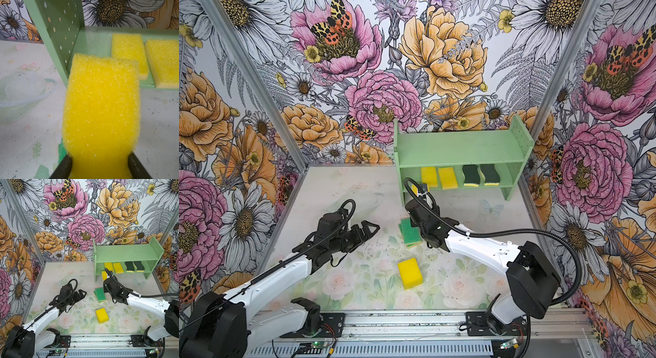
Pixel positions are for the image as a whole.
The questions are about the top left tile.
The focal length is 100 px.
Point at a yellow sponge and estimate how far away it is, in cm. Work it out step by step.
Position in the image: (101, 108)
Opposite edges: (63, 115), (140, 119)
Apparent size = sqrt((140 - 63)^2 + (119 - 115)^2) = 77 px
Actual size ≈ 6.8 cm
Distance = focal length * actual size / apparent size = 100 * 6.8 / 77 = 8.8 cm
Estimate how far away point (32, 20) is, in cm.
11.2
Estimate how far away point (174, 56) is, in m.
0.20
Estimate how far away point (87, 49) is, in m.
0.24
